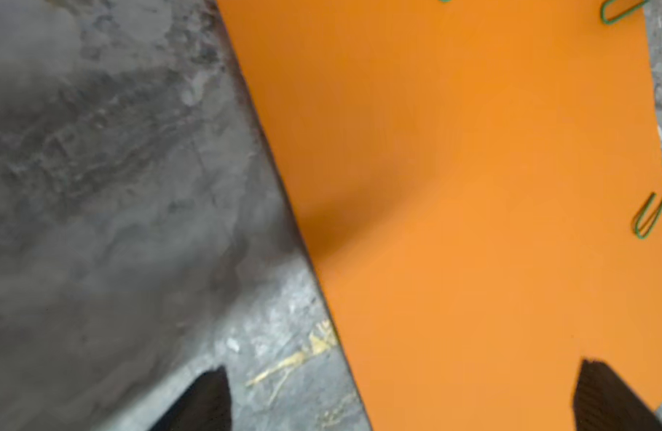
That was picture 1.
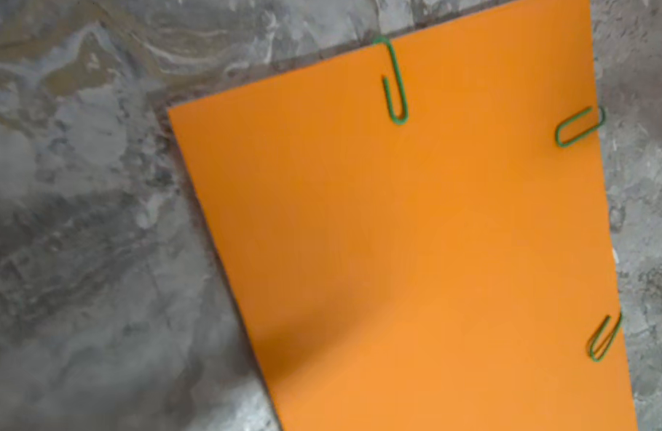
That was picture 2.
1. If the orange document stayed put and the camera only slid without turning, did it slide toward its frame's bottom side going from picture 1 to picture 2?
No
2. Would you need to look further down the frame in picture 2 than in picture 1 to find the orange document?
Yes
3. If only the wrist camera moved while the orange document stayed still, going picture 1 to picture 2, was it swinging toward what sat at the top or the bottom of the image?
The top
